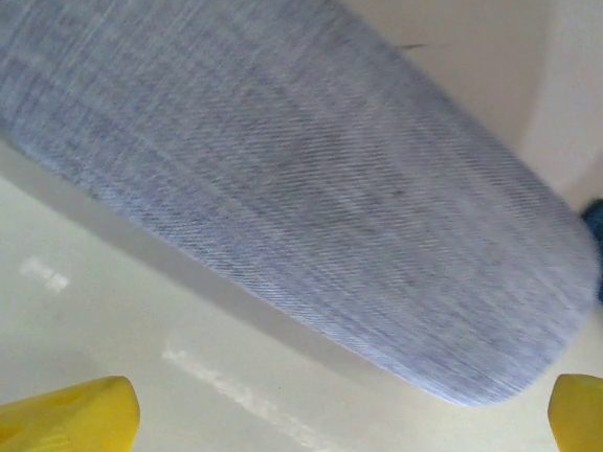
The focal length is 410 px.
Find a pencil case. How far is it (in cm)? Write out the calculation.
Position in the image: (314, 193)
Endpoints: (222, 275), (370, 30)
Size in pixels = √((370 - 222)² + (275 - 30)²) = 286 px
Physical size ≈ 6.0 cm
Depth = focal length · physical size / size in pixels = 410 · 6.0 / 286 = 8.6 cm
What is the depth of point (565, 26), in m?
0.123
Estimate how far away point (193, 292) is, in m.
0.114
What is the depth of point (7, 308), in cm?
10.4
